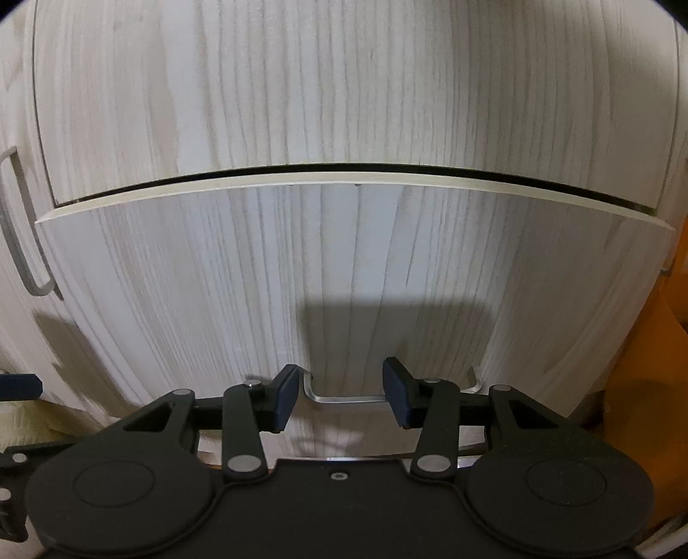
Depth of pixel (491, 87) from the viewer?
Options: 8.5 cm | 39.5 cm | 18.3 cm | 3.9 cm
8.5 cm
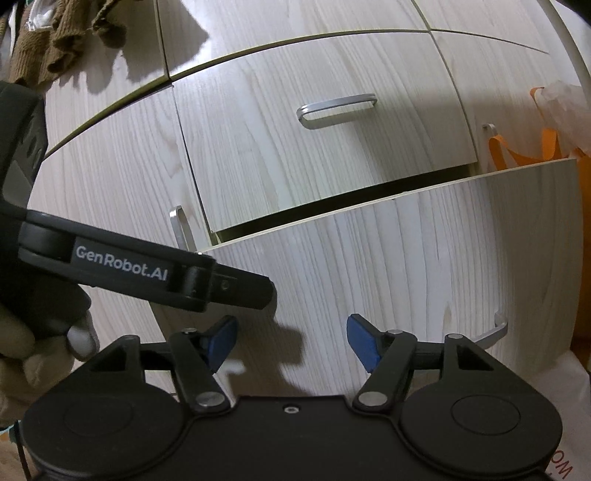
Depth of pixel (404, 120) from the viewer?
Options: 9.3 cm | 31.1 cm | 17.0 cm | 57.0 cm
31.1 cm
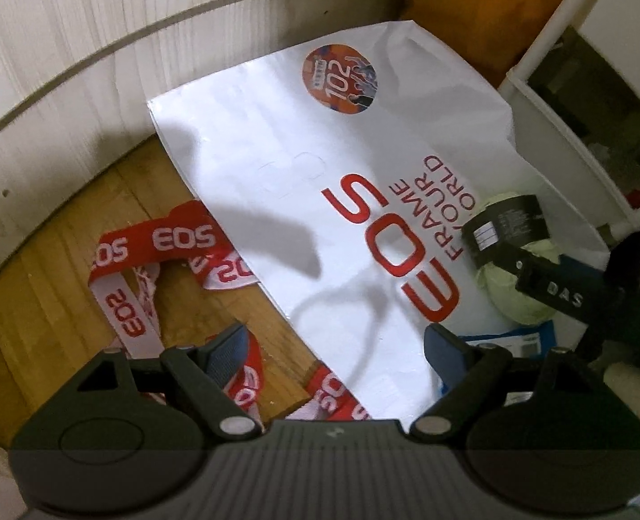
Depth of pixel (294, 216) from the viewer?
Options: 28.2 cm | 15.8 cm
28.2 cm
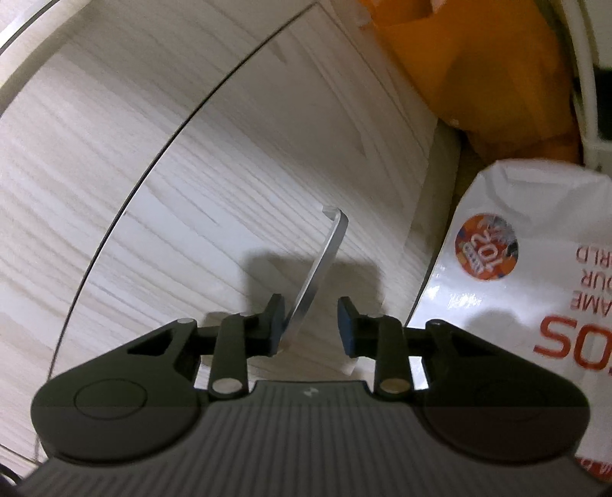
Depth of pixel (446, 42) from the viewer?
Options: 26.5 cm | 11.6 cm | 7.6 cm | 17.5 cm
17.5 cm
